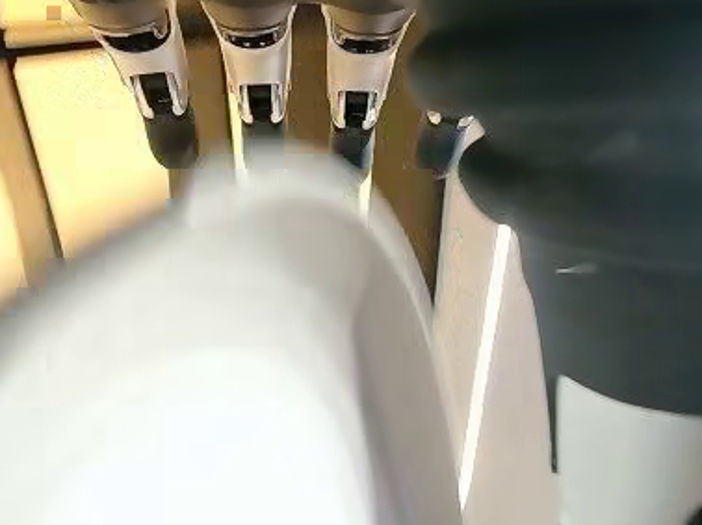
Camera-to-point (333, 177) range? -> Approximately 113 millimeters.
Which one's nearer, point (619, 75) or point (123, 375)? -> Point (619, 75) is nearer.
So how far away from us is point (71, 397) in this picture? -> It's 124 millimeters away.
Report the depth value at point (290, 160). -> Close to 111 millimeters.
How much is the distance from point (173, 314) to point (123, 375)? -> Roughly 24 millimeters.
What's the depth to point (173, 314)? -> Around 122 millimeters.
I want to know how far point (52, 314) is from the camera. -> Maybe 110 millimeters.
